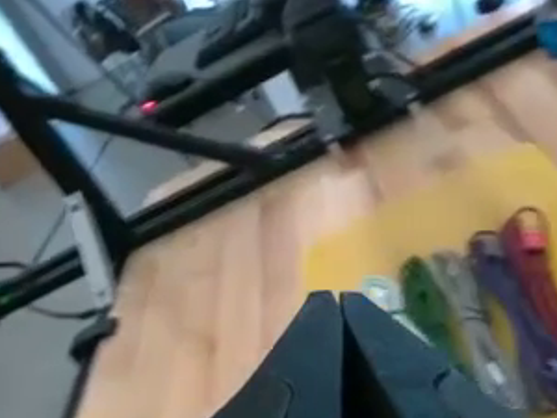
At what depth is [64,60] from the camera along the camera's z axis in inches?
183.52

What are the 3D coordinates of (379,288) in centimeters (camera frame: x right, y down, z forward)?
(8.1, 6.4, 48.0)

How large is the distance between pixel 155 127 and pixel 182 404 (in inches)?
14.31

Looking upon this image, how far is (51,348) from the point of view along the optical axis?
102.23 inches

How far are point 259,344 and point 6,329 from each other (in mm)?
2880

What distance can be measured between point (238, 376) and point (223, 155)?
13.25 inches

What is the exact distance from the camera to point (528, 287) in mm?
395

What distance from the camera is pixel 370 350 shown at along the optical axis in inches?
3.17

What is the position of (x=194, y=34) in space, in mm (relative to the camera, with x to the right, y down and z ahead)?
(-186, -385, 1329)

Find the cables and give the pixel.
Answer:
[511, 300]

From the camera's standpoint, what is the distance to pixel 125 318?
2.201ft

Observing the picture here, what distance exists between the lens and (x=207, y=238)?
73.9 cm

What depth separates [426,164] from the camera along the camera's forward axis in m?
0.619

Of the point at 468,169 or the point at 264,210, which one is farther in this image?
the point at 264,210

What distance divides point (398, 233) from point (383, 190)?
0.277 feet

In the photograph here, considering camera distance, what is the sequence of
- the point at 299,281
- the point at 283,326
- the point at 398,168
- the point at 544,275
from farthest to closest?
the point at 398,168 > the point at 299,281 > the point at 283,326 > the point at 544,275

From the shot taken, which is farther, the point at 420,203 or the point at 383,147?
the point at 383,147

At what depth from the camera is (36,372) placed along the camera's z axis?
2.486 meters
